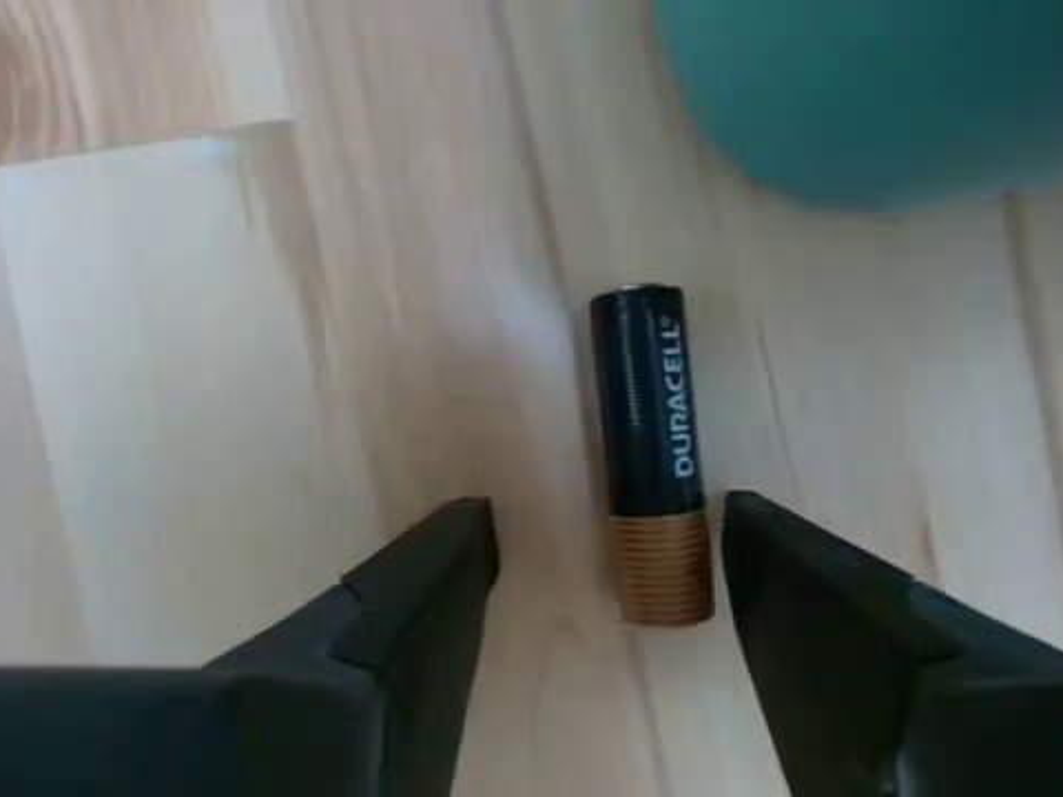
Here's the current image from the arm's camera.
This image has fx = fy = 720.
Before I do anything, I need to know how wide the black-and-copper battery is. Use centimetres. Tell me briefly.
Around 1.3 centimetres, I'd say.
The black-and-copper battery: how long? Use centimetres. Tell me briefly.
Roughly 4.6 centimetres.
